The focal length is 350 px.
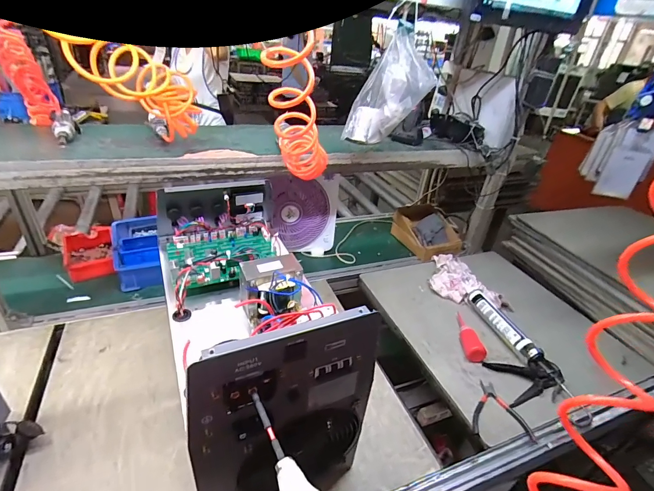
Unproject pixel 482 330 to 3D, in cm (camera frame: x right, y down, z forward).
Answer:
(43.9, 24.1, 97.5)

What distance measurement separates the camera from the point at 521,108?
1.034 m

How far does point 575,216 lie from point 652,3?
1.739ft

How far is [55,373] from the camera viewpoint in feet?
2.463

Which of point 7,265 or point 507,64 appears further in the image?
point 507,64

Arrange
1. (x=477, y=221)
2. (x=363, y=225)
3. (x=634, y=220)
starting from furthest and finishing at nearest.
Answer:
(x=363, y=225), (x=477, y=221), (x=634, y=220)

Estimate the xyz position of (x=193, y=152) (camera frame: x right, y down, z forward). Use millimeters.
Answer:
(-325, -227, 844)

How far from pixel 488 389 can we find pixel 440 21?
126.2 centimetres

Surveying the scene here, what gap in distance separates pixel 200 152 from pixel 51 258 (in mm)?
627

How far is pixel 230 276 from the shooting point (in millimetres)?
661

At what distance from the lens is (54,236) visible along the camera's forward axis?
1.411m

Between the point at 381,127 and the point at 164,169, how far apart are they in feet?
1.742

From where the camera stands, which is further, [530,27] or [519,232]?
[519,232]

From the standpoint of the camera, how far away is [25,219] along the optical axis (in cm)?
102.8

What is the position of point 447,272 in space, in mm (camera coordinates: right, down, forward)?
(396, 90, 1134)

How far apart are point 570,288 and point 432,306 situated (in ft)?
1.707

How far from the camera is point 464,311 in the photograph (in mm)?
1039

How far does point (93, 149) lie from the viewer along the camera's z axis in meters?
0.812

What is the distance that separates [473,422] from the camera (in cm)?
73.8

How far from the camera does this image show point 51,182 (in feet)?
2.447

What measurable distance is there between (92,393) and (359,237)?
0.956m

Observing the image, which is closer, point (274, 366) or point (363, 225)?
point (274, 366)

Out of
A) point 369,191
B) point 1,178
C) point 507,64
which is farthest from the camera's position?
point 369,191
